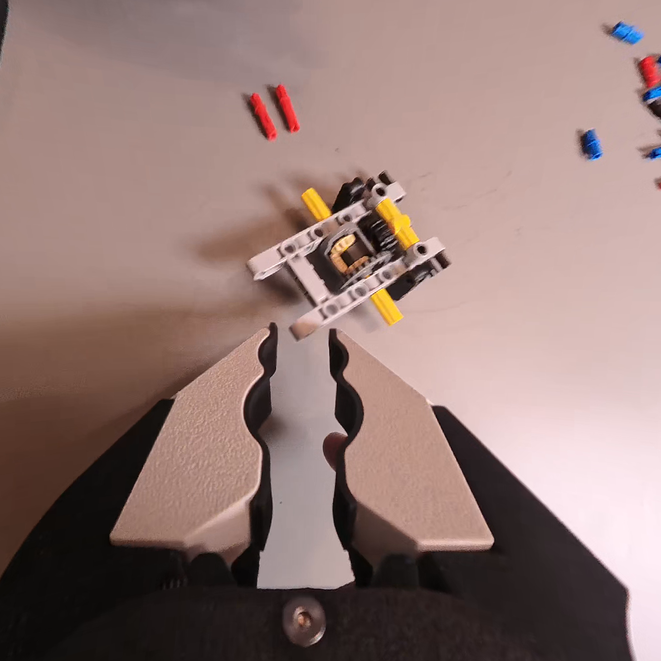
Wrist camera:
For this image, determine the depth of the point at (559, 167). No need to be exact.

roughly 8 in

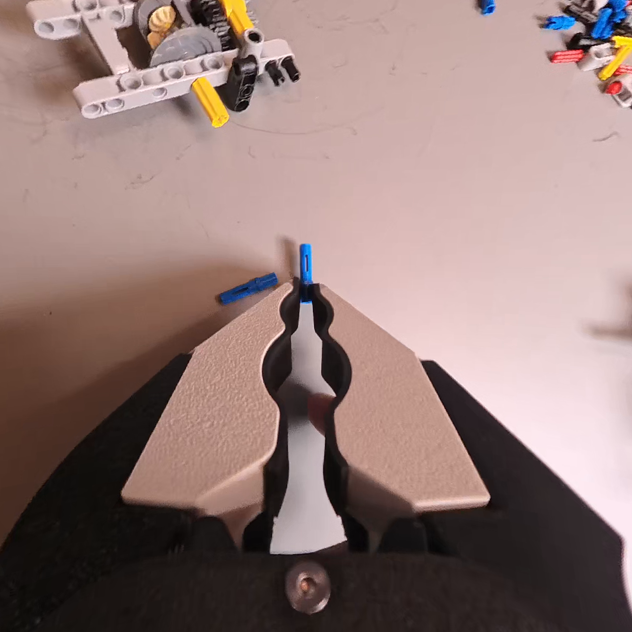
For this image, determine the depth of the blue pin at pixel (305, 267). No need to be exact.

roughly 6 in

